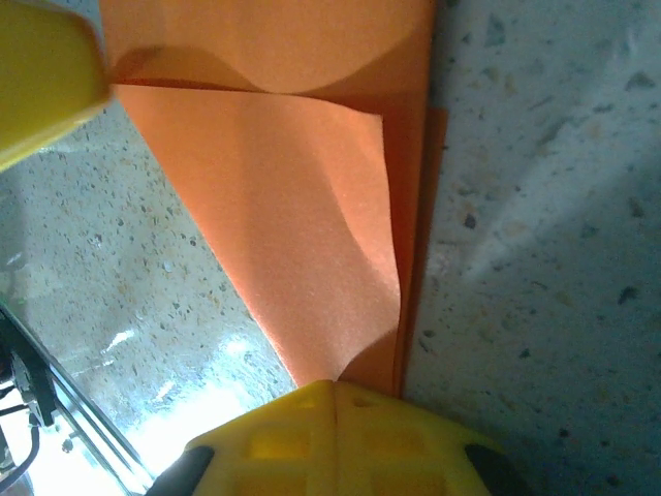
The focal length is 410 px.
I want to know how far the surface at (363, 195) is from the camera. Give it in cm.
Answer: Somewhere near 7 cm.
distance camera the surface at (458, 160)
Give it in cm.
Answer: It's roughly 6 cm from the lens.
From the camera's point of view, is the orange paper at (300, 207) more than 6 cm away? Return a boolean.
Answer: True
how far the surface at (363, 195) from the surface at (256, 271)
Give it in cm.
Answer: I get 4 cm.
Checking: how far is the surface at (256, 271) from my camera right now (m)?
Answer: 0.09 m or so.
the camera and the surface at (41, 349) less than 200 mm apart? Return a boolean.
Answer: False
